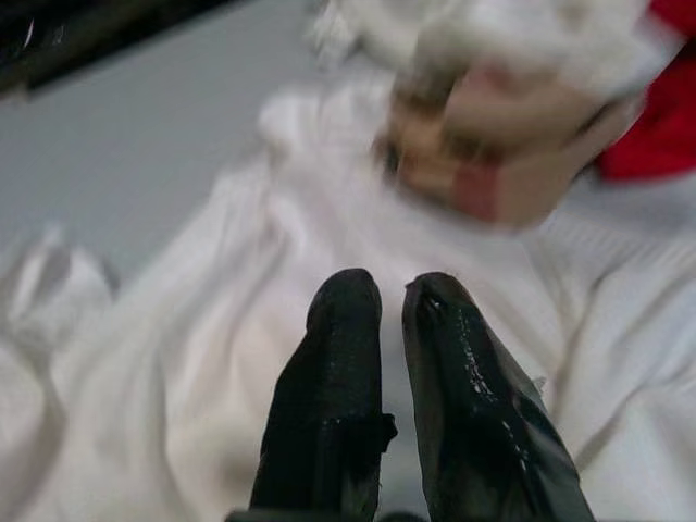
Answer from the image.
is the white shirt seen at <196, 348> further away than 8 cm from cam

yep

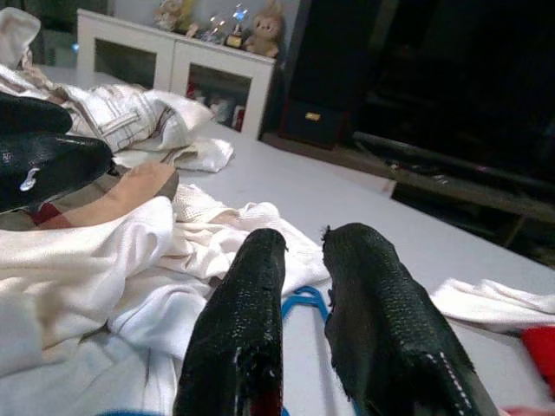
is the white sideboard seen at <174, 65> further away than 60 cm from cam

yep

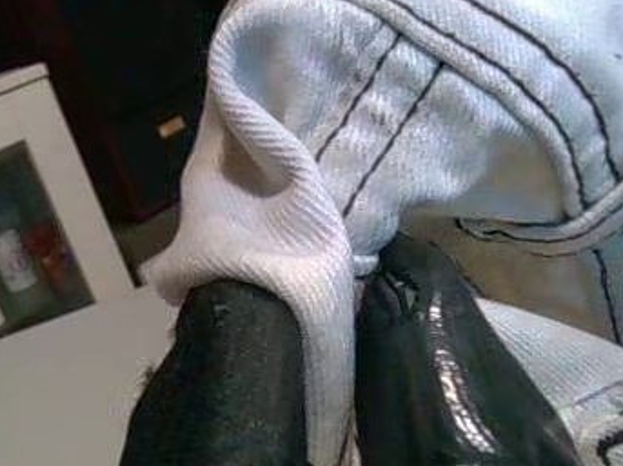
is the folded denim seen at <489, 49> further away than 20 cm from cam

nope

